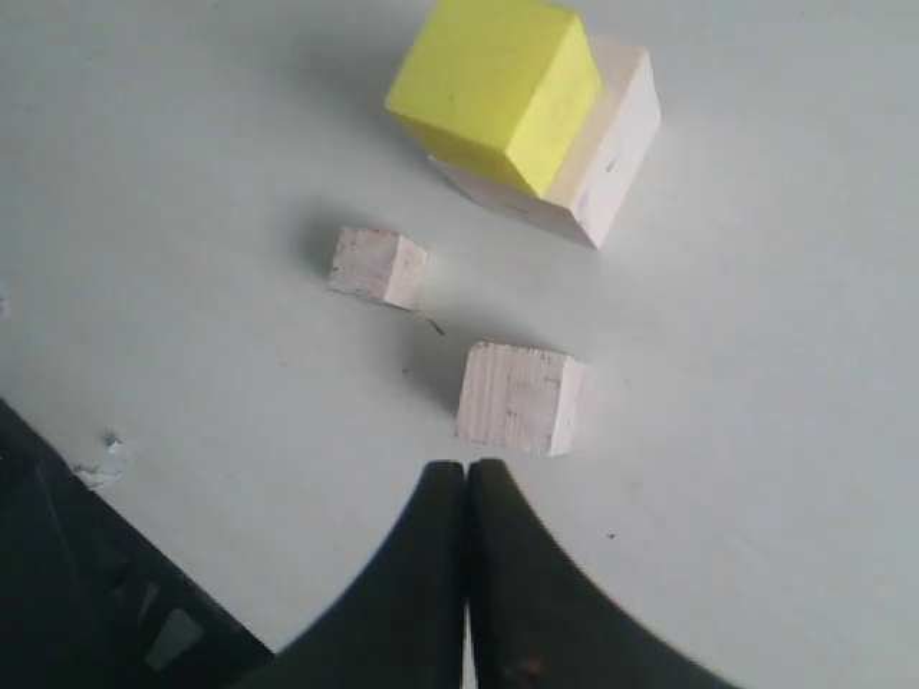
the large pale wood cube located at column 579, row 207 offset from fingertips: 58 millimetres right, then 6 millimetres up, then 228 millimetres forward
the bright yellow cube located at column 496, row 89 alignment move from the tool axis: 16 millimetres right, then 60 millimetres up
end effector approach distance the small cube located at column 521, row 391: 210 millimetres
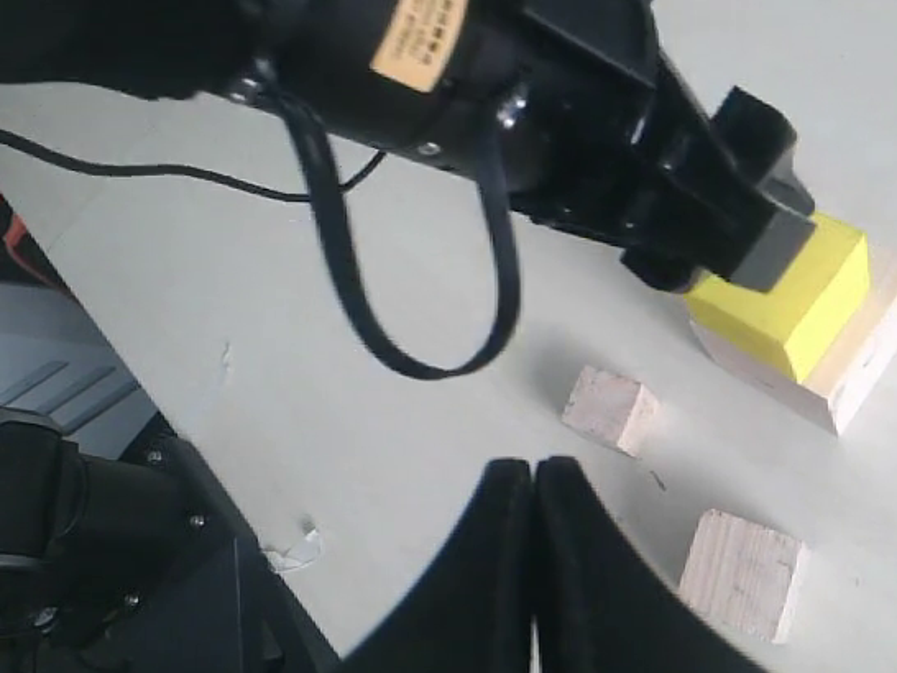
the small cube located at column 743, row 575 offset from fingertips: 109 millimetres right, then 196 millimetres down, then 225 millimetres forward
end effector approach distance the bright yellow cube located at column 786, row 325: 215 millimetres
